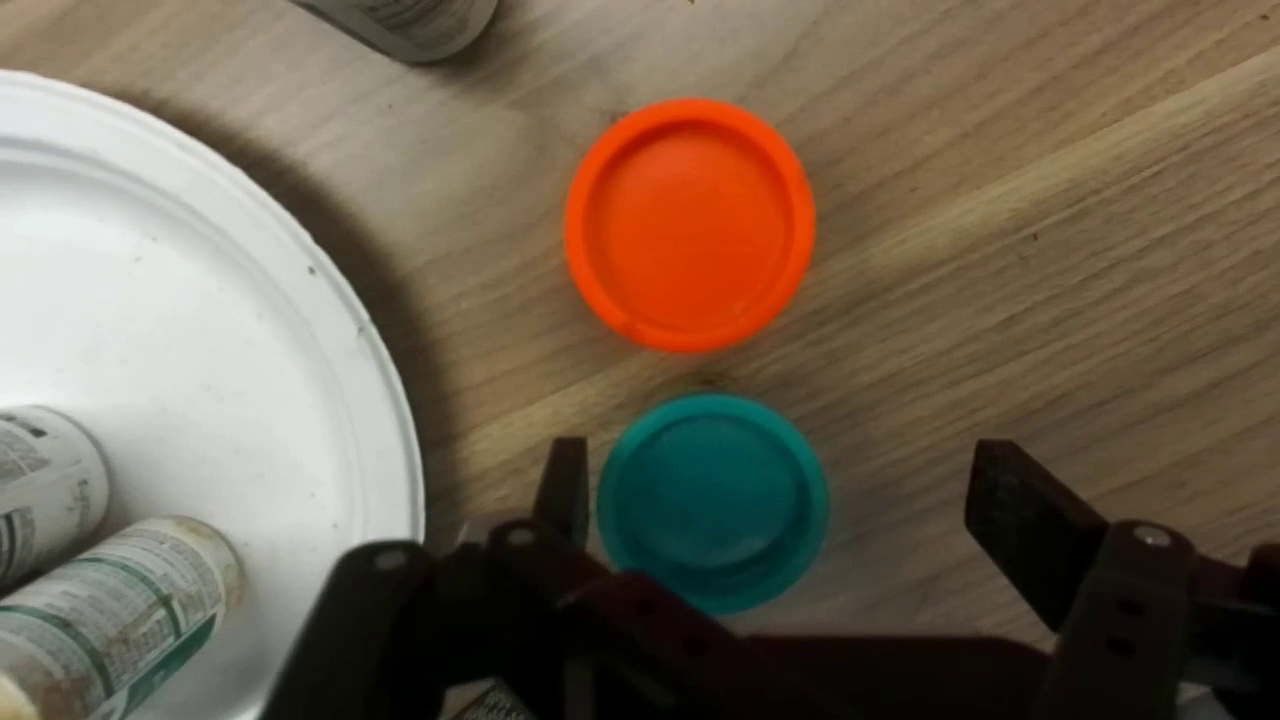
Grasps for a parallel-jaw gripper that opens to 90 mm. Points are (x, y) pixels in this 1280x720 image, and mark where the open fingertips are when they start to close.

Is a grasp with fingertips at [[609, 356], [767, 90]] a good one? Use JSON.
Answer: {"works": true}

